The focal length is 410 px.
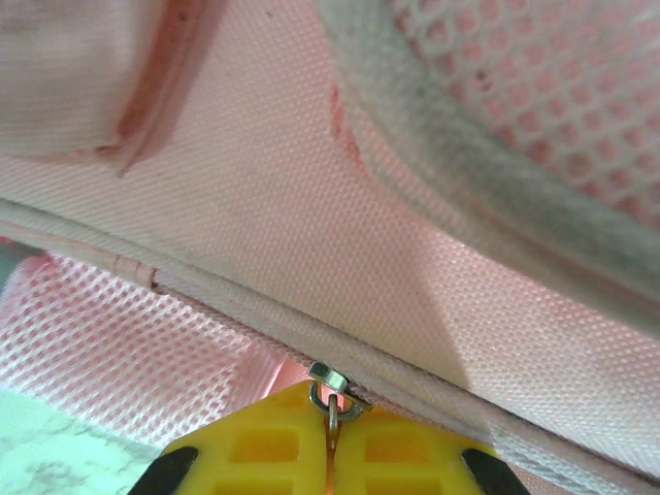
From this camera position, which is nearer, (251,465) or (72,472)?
(251,465)

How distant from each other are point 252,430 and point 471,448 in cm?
3.7

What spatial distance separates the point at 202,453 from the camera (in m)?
0.063

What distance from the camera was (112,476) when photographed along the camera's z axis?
0.578 feet

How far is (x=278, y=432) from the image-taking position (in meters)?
0.070

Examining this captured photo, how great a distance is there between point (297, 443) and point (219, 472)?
0.013m

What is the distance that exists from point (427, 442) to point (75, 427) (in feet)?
0.597

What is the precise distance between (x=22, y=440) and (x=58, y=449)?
0.065 feet

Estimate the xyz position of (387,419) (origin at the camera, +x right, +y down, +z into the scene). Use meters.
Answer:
(0.010, 0.030, 0.073)

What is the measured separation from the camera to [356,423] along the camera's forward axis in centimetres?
7.2

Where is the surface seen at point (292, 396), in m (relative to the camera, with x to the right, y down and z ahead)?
(-0.008, 0.030, 0.083)

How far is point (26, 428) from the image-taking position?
18.7cm

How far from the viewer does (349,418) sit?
0.239 ft

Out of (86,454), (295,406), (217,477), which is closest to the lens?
(217,477)

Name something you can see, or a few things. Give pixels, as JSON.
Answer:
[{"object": "backpack", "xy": [309, 206]}]

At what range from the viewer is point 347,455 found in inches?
2.46

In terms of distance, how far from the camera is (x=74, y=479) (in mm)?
180
